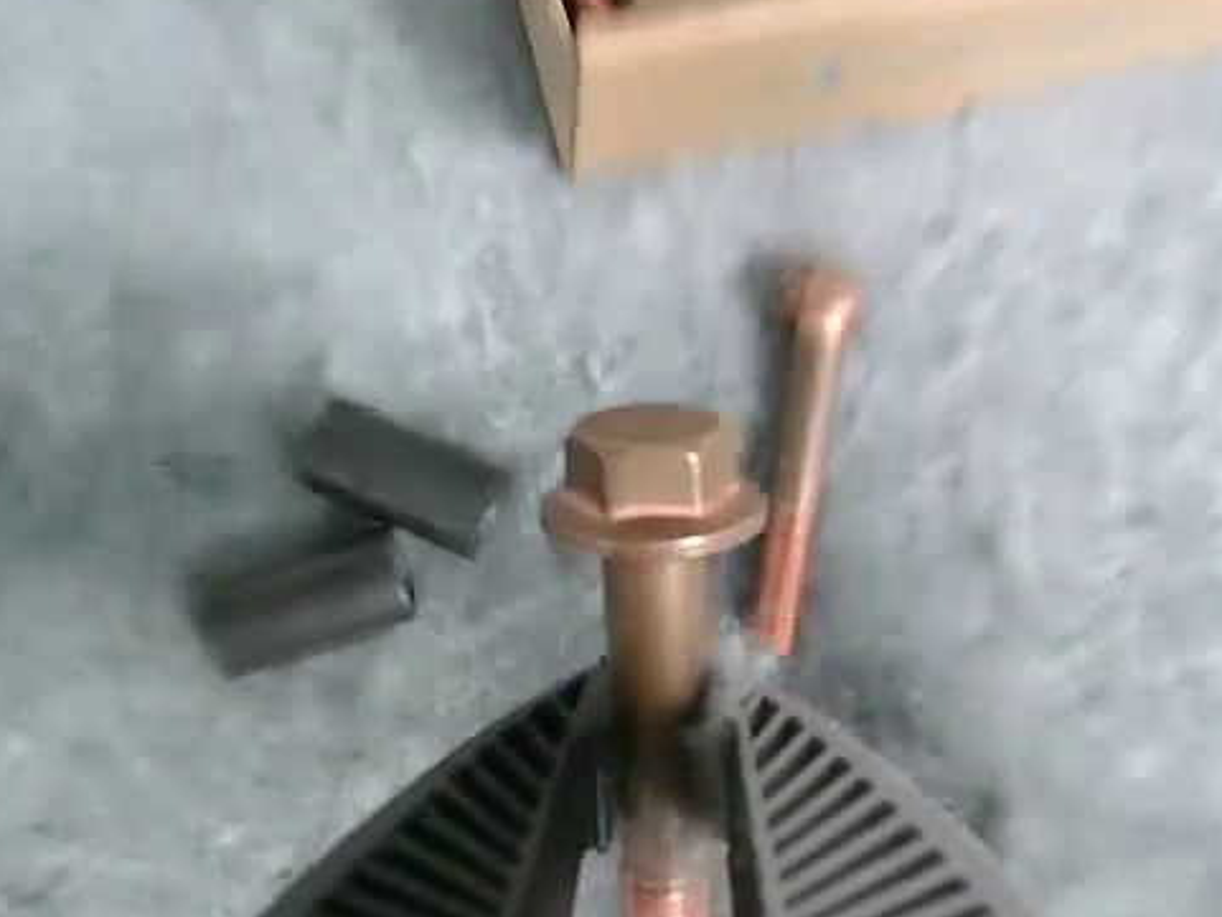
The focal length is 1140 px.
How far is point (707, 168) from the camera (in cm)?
22.3
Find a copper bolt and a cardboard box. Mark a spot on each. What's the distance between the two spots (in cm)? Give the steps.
Copper bolt: at (826, 293), depth ≈ 21.2 cm
Cardboard box: at (1030, 11), depth ≈ 19.3 cm
Difference in the image plane ≈ 5.3 cm
Depth difference = 21.2 − 19.3 = 1.9 cm
Distance = √(difference in the image plane² + depth difference²) = √(5.3² + 1.9²) = 5.6 cm
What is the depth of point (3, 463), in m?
0.20
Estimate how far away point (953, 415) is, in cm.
22.8
